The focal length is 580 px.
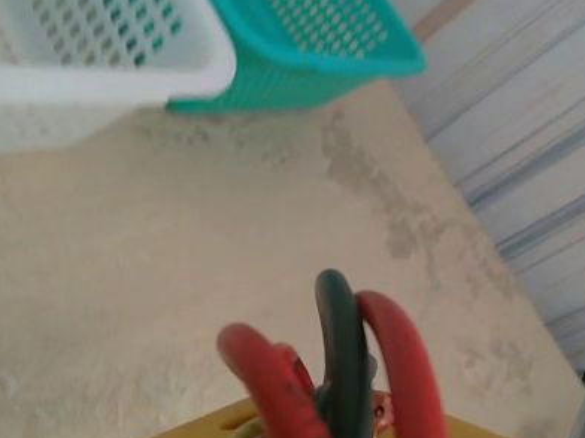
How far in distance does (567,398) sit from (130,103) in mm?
562

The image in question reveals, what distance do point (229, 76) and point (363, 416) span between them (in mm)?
234

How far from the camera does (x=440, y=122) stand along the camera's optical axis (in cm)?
76.1

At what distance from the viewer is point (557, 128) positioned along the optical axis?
0.68 m

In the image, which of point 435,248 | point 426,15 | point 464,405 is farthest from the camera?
point 426,15

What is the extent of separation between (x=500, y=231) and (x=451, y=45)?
0.815 ft

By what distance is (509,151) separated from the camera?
717 mm

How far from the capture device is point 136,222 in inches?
13.29

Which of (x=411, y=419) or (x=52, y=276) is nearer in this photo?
(x=411, y=419)

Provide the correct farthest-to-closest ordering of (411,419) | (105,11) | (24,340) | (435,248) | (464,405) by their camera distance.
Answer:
(435,248) → (464,405) → (105,11) → (24,340) → (411,419)

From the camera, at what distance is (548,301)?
0.72 meters

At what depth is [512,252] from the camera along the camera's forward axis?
0.74 meters

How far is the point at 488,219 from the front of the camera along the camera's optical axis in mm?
746

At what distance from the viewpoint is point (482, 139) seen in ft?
2.40

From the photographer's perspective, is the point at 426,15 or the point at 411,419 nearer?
the point at 411,419

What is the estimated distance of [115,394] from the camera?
0.28 meters

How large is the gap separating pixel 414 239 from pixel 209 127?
23.2 cm

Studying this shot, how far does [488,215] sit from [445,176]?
0.11m

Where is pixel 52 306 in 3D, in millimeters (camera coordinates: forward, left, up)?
(279, 113, -41)

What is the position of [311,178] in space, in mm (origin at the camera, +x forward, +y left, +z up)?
(486, -16, 34)

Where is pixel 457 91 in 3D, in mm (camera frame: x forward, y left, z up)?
(741, -214, 165)

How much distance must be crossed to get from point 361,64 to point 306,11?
17.9 cm
